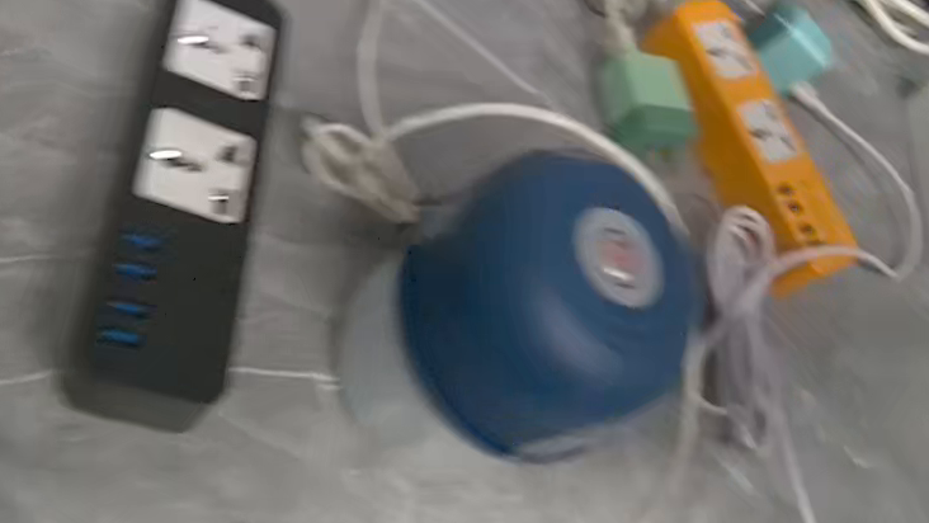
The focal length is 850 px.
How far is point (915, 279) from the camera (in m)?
0.534
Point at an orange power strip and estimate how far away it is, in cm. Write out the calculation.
Position in the image: (755, 158)
Opposite edges: (676, 9), (803, 245)
Apparent size = sqrt((803 - 676)^2 + (245 - 9)^2) = 268 px
Actual size ≈ 13.7 cm
Depth = focal length * actual size / apparent size = 850 * 13.7 / 268 = 43.5 cm
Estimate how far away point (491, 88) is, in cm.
42.2
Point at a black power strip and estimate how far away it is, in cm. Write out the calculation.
Position in the image: (163, 295)
Opposite edges: (117, 184), (251, 218)
Apparent size = sqrt((251 - 117)^2 + (218 - 184)^2) = 138 px
Actual size ≈ 4.5 cm
Depth = focal length * actual size / apparent size = 850 * 4.5 / 138 = 27.7 cm
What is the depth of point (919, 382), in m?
0.491
